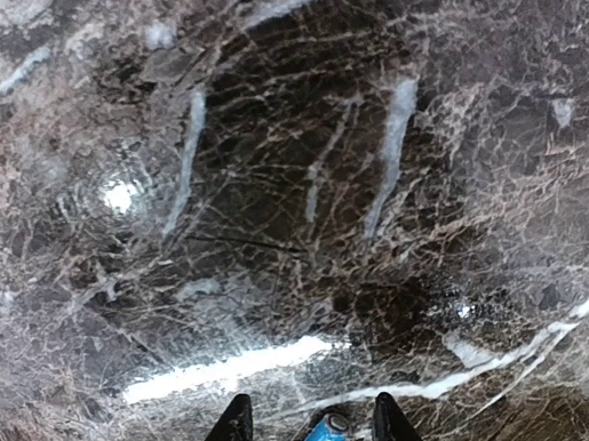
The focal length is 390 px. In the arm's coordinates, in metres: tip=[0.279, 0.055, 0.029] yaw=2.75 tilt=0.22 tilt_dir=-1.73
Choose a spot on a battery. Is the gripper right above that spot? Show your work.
Battery: pixel (327, 437)
Going straight down, the gripper lands at: (315, 365)
Error right in the image ≈ 0.004 m
Error up in the image ≈ -0.023 m
Image right, in the arm's axes = (cos(yaw), sin(yaw)) = (cos(2.75), sin(2.75)) = (-0.924, 0.382)
Image up, in the arm's axes = (-sin(yaw), cos(yaw)) = (-0.382, -0.924)
Move = error right × image right + error up × image up = 0.004 × (-0.924, 0.382) + (-0.023) × (-0.382, -0.924) = (0.005, 0.023) m
New position = tip + move = (0.279, 0.055) + (0.005, 0.023) = (0.284, 0.078) m
Length of the move = √(0.005² + 0.023²) = 0.024 m
Lined up (within 0.02 m)? 0.024 ≥ 0.02, so no
